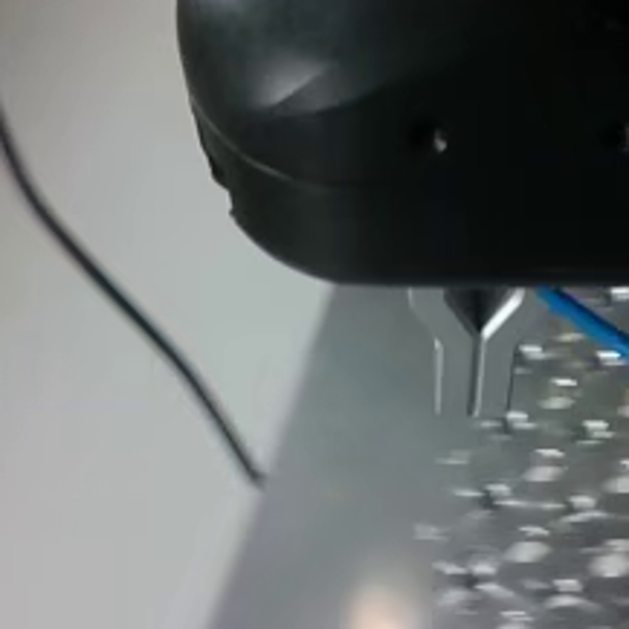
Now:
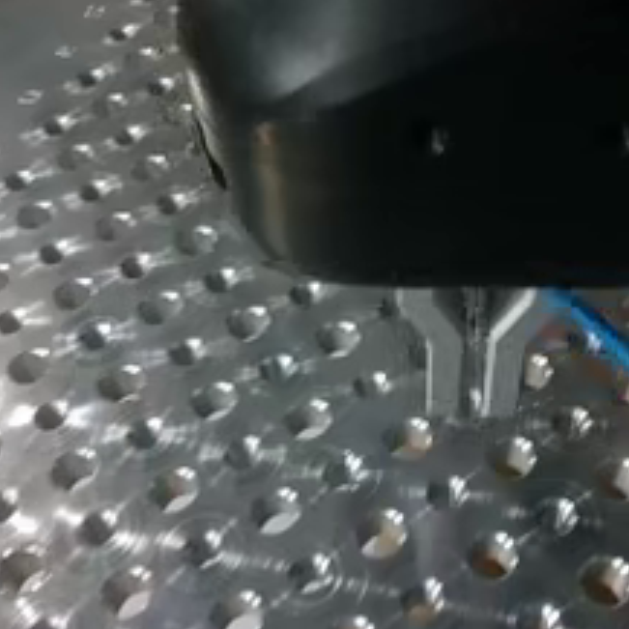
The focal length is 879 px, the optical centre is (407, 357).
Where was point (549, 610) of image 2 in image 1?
out of view
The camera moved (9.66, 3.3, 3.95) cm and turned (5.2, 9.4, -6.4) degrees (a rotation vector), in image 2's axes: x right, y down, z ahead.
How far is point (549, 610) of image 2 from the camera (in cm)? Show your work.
Match in image 1: out of view, so can't triangulate
Estimated depth ~ 15.0 cm
